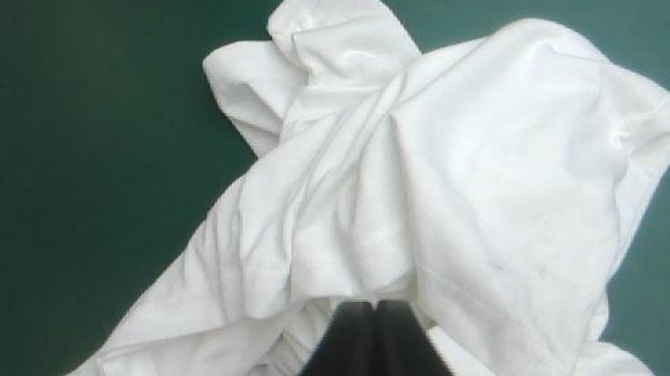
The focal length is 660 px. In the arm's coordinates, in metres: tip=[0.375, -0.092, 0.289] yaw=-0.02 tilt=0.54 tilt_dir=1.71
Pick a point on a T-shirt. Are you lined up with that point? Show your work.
T-shirt: pixel (487, 193)
Going straight down, the gripper lands at: (417, 309)
Offset right in the image ≈ 0.031 m
Offset up in the image ≈ 0.048 m
Image right, in the arm's axes = (cos(yaw), sin(yaw)) = (cos(-0.02), sin(-0.02)) = (1.000, -0.020)
Image up, in the arm's axes = (-sin(yaw), cos(yaw)) = (0.020, 1.000)
Move = offset right × image right + offset up × image up = 0.031 × (1.000, -0.020) + 0.048 × (0.020, 1.000) = (0.032, 0.047) m
Goal = tip + move = (0.375, -0.092) + (0.032, 0.047) = (0.407, -0.045) m
Length of the move = √(0.032² + 0.047²) = 0.057 m
Lined up (within 0.02 m)? 0.057 ≥ 0.02, so no
